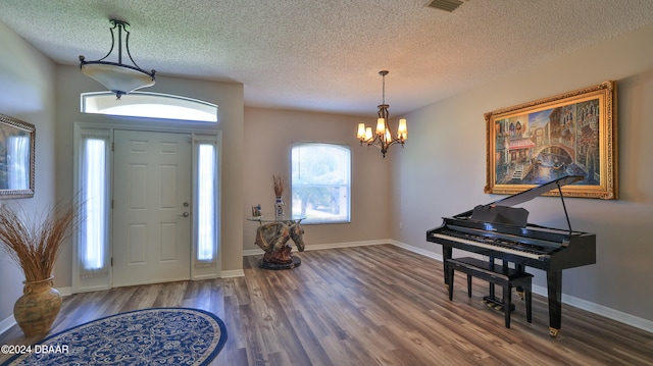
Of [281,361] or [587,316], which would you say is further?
[587,316]

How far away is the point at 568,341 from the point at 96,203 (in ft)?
17.2

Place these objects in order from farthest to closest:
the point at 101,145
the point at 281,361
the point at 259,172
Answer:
the point at 259,172
the point at 101,145
the point at 281,361

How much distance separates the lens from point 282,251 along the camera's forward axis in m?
4.90

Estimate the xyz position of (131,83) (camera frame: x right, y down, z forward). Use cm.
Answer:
(-180, -92, 279)

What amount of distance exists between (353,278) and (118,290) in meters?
3.03

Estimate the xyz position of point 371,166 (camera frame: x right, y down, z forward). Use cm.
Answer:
(101, -36, 673)

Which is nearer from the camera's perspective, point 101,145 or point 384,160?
point 101,145

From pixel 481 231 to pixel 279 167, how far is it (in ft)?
12.6

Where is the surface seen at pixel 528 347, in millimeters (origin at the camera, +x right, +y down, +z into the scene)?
(1654, 1348, 2490)

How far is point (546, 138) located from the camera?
366cm

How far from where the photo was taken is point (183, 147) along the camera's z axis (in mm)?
4188

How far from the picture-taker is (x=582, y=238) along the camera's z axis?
264 centimetres

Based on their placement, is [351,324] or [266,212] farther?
[266,212]

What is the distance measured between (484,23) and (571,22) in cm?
81

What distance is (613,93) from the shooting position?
303cm

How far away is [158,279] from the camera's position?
4.09 meters

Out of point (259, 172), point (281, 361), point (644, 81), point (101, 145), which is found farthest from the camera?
point (259, 172)

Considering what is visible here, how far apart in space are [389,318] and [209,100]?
11.9ft

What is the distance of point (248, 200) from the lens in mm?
5781

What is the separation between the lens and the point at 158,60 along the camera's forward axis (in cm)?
360

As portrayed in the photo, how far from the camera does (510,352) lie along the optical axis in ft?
7.93

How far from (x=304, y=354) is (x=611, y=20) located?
156 inches
